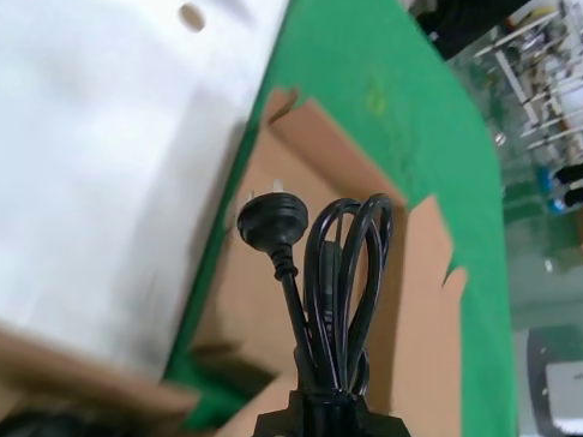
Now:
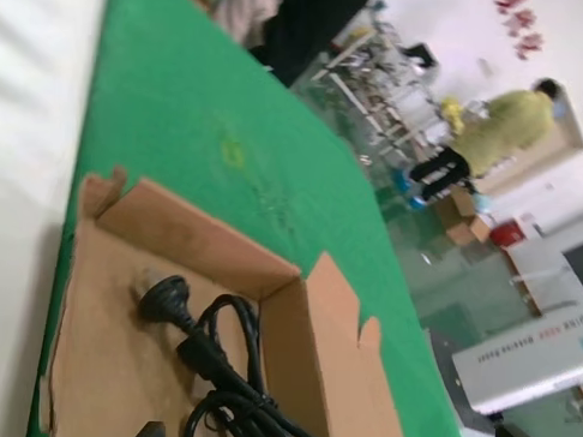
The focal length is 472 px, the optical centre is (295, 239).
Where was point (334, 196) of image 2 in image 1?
[457, 162]
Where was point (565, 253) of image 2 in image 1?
out of view
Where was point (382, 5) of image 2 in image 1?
out of view
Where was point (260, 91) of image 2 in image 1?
[414, 55]
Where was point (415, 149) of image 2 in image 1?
[570, 149]
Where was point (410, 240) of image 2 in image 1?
[538, 244]
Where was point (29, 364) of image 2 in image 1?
[214, 202]
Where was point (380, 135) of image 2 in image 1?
[534, 126]
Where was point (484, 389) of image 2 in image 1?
[571, 407]
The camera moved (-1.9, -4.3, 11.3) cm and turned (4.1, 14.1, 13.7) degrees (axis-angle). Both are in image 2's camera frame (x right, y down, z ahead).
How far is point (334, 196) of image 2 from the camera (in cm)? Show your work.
Same point in image 1: (457, 162)
Lens distortion: small
Without the rotation = (457, 162) rotated by (-4.1, -14.1, -13.7) degrees = (318, 178)
Shift in y = 178 - 196 = -18 px
Pixels from centre = 178 - 239 = -61 px
Depth = (focal length * move down - pixels from centre * move ahead) / shift = (472 * (-4.3) - (-61) * 11.3) / (-18) = (-2029.6 - (-689.3)) / (-18) = -1340.3 / (-18) = 74.5 cm
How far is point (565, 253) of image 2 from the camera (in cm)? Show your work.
Same point in image 1: out of view, so can't triangulate
Depth by eye ≈ 637.3 cm
